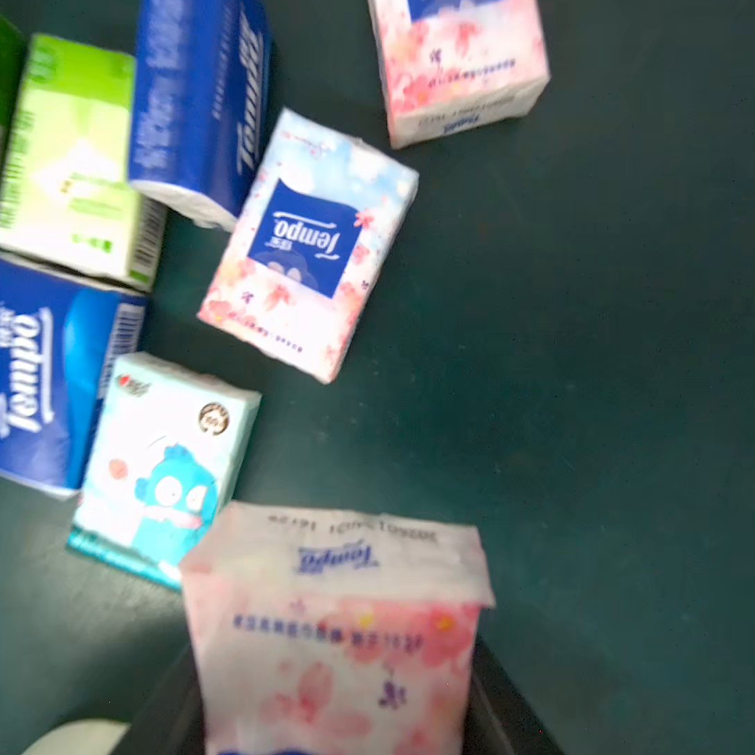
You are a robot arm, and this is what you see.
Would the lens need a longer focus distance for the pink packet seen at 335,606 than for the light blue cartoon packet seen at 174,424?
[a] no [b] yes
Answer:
a
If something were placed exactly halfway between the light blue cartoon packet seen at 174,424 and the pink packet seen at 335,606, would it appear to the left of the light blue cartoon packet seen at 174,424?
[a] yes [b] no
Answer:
b
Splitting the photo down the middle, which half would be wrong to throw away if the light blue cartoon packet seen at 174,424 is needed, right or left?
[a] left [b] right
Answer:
a
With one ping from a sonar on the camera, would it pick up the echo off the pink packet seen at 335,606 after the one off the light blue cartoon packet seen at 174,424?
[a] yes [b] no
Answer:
b
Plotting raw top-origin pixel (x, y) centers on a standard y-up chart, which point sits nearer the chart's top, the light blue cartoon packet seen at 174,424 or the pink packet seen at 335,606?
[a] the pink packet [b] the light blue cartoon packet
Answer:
a
